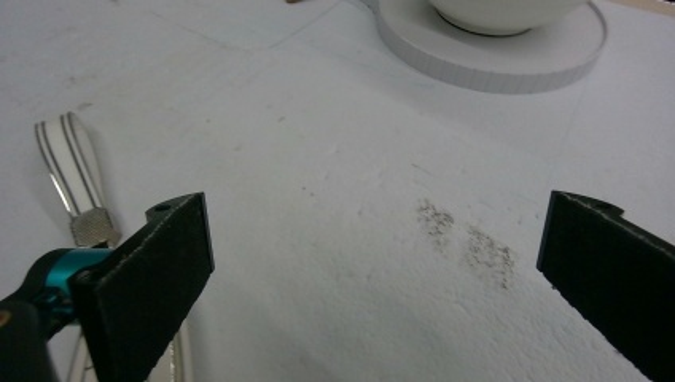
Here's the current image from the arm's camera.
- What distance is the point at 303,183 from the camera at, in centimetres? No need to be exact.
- Estimated at 18 cm.
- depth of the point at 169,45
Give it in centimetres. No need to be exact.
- Maybe 26 cm.
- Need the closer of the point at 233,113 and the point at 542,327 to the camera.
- The point at 542,327 is nearer the lens.
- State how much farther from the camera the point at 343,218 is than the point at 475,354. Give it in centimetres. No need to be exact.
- 4 cm.
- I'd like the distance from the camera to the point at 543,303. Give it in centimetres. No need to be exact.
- About 14 cm from the camera.
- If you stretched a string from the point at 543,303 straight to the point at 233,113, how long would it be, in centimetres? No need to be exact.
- Looks like 19 cm.
